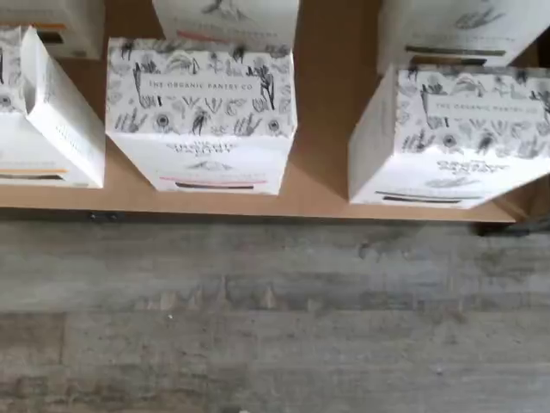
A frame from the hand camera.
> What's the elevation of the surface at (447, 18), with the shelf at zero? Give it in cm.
11.2 cm
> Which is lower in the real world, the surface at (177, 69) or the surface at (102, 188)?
the surface at (102, 188)
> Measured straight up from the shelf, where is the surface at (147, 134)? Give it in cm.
17.9 cm
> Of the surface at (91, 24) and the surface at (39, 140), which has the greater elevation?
the surface at (39, 140)
